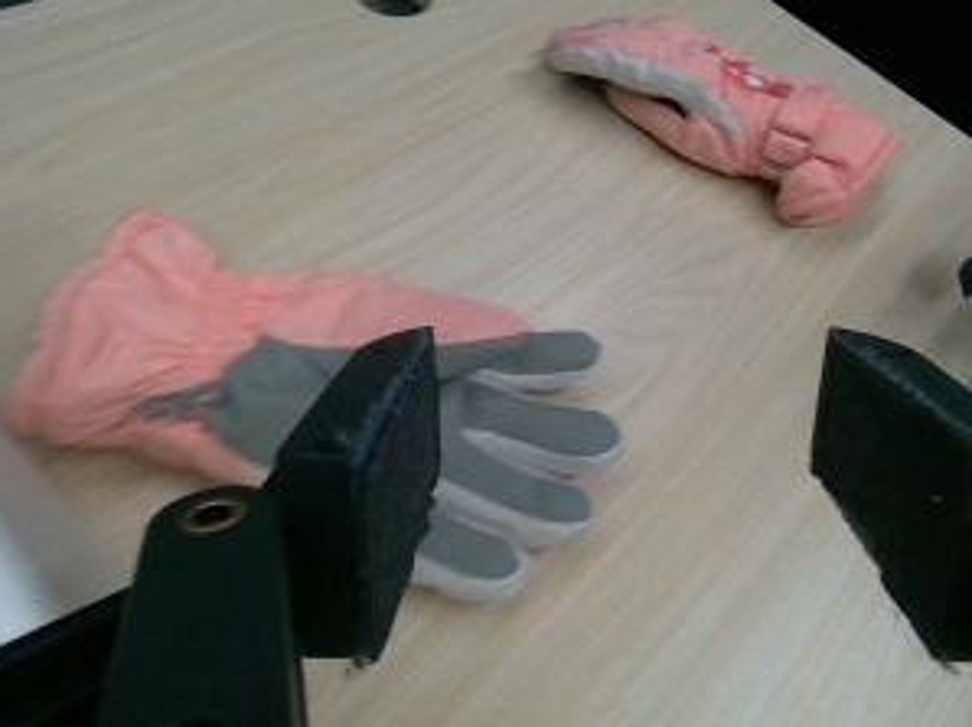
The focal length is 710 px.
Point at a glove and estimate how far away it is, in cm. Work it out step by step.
Pixel: (761, 128)
Opposite edges: (602, 21), (864, 191)
Size in the image = sqrt((864 - 602)**2 + (191 - 21)**2) = 312 px
True size ~ 17.8 cm
Distance from the camera = focal length * true size / size in the image = 710 * 17.8 / 312 = 40.5 cm
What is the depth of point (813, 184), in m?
0.382
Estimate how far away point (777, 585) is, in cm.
29.0
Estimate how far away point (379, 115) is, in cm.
38.7
